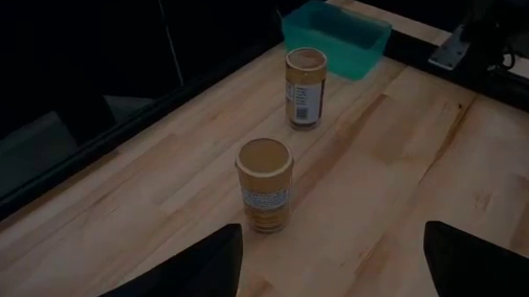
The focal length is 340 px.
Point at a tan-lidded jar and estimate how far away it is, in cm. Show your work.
Pixel: (305, 60)
Endpoints: (306, 48), (306, 129)
Apparent size = 129 − 48 = 81 px
True size ≈ 11.8 cm
Depth = focal length × true size / apparent size = 340 × 11.8 / 81 = 49.5 cm
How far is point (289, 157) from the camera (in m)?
0.35
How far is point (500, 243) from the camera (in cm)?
42.5
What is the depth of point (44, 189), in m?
0.44
